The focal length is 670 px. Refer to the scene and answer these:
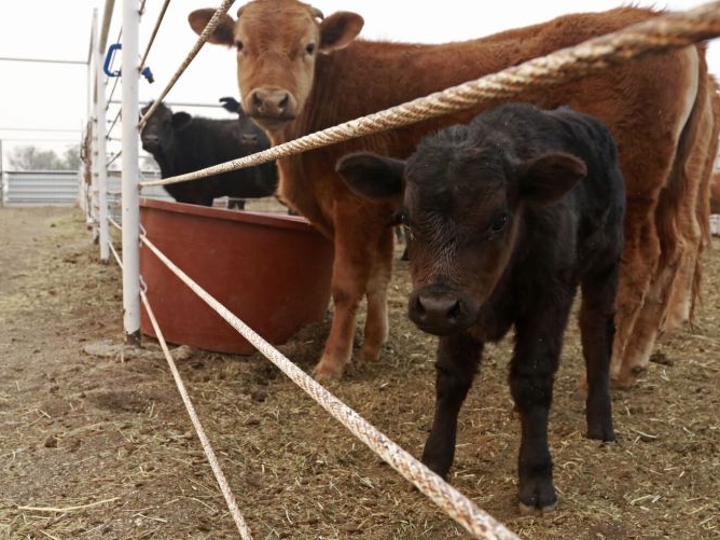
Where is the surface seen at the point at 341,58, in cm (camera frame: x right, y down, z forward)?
(-12, -135, 430)

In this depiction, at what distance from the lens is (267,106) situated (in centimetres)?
352

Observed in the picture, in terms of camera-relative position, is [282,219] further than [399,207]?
Yes

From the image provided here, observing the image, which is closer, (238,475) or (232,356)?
(238,475)

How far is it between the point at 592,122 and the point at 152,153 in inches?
275

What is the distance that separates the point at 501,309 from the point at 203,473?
4.00 feet

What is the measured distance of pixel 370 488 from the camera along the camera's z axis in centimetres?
241

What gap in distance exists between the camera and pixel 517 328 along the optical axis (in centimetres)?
246

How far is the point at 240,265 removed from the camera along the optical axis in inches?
154

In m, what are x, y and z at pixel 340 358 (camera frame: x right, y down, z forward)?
(-0.11, 0.51, 3.81)

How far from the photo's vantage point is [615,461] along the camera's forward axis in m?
2.72

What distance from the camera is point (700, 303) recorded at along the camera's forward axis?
5889mm

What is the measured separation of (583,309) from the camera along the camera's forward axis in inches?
124

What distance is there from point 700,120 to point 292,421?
11.1 ft

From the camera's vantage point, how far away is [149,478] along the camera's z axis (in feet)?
7.58

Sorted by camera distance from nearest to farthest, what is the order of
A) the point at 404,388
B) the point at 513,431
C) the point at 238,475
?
the point at 238,475 < the point at 513,431 < the point at 404,388

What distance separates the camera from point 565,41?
13.2 ft

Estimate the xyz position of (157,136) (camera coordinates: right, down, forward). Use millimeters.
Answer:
(-2607, -1721, 8610)

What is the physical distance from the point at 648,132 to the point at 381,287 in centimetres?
184

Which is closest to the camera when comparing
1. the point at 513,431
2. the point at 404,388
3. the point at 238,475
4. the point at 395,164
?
the point at 395,164

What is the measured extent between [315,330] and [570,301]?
7.15ft

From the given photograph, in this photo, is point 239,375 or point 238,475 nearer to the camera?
point 238,475

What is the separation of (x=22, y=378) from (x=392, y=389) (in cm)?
196
